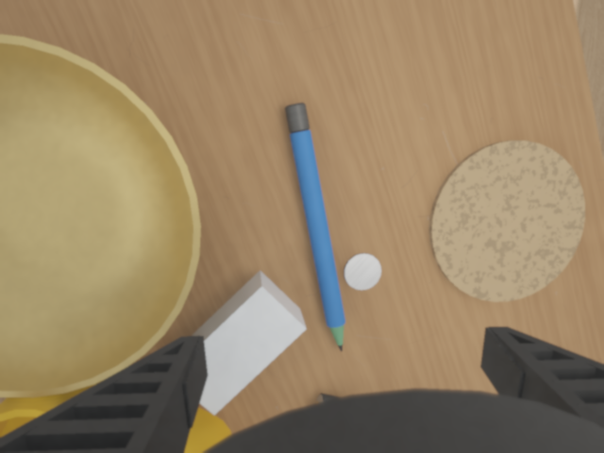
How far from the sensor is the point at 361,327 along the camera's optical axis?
239 mm

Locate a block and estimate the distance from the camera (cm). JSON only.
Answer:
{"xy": [246, 338], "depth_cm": 20.4}

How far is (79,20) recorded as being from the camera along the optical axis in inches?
7.54

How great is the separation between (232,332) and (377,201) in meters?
0.101

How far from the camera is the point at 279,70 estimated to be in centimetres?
20.7

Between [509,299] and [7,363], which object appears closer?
[7,363]

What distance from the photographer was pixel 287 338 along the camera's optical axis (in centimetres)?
20.7

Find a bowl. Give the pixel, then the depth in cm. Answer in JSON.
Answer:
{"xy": [85, 223], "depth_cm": 20.5}

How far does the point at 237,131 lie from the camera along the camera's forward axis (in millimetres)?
210

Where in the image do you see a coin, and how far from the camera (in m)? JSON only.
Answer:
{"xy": [362, 271], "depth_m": 0.231}

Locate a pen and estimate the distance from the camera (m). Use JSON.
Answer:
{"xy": [316, 218], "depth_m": 0.213}

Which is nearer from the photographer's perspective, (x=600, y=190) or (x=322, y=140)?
(x=322, y=140)

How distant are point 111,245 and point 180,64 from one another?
0.308ft

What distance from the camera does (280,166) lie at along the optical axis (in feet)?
0.708

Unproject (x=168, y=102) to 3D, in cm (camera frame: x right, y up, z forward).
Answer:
(-6.4, 6.0, 20.3)

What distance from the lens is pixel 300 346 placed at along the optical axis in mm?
237

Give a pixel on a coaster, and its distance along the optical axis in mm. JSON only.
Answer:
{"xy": [507, 220], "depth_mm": 234}

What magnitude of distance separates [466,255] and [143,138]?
17.7 cm

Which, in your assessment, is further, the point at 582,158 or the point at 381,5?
the point at 582,158

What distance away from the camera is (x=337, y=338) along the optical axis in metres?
0.230

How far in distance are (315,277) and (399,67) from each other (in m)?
0.117

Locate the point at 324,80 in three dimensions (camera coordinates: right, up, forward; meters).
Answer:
(0.011, 0.073, 0.210)
